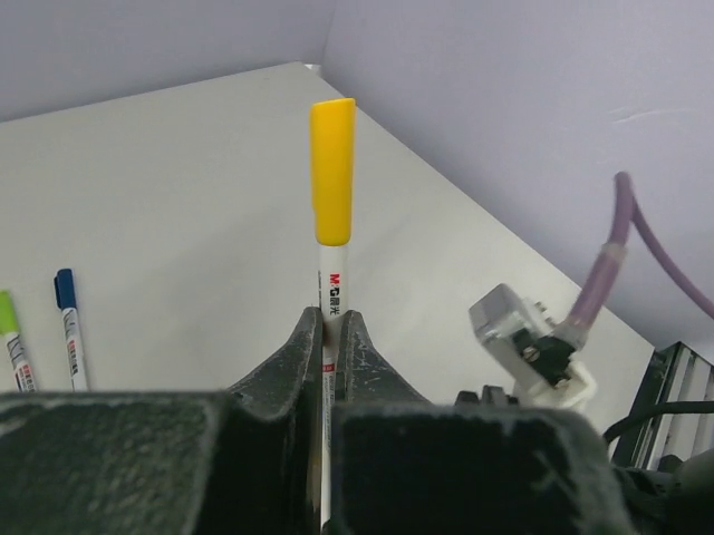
Which side of the yellow cap at (333, 116), right or left from the camera's view, is farther from the dark blue cap at (63, 281) for a hand to reach in?
Answer:
right
To crop this photo so the yellow cap at (333, 116) stays in but the dark blue cap at (63, 281) is cut off, which side should I trim from, right or left?
Answer:
left
Suppose the image is mirrored top-to-bottom; is the yellow cap at (333, 116) then positioned higher in it than the dark blue cap at (63, 281)?
Answer:
no
If the camera's near clipping plane were pushed steadily outward, which of the yellow cap at (333, 116) or the dark blue cap at (63, 281) would get clipped first?
Answer:
the yellow cap
